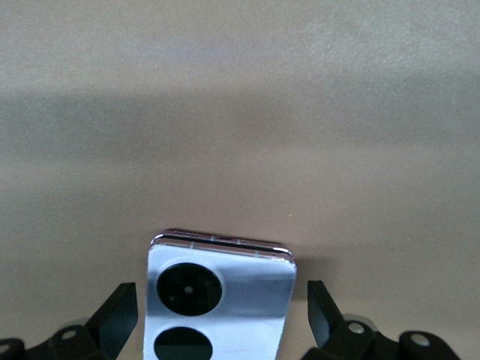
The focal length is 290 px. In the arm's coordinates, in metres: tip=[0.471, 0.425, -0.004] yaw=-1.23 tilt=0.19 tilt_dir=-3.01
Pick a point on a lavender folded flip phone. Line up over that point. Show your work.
Lavender folded flip phone: pixel (222, 289)
Going straight down, the gripper lands at: (222, 286)
Offset right in the image ≈ 0.002 m
Offset up in the image ≈ 0.012 m
Image right, in the arm's axes = (cos(yaw), sin(yaw)) = (cos(-1.23), sin(-1.23)) = (0.334, -0.942)
Image up, in the arm's axes = (-sin(yaw), cos(yaw)) = (0.942, 0.334)
Move = offset right × image right + offset up × image up = 0.002 × (0.334, -0.942) + 0.012 × (0.942, 0.334) = (0.012, 0.002) m
Goal = tip + move = (0.471, 0.425) + (0.012, 0.002) = (0.483, 0.427) m
Length of the move = √(0.012² + 0.002²) = 0.012 m
Lined up before moving (within 0.02 m)? 0.012 < 0.02, so yes
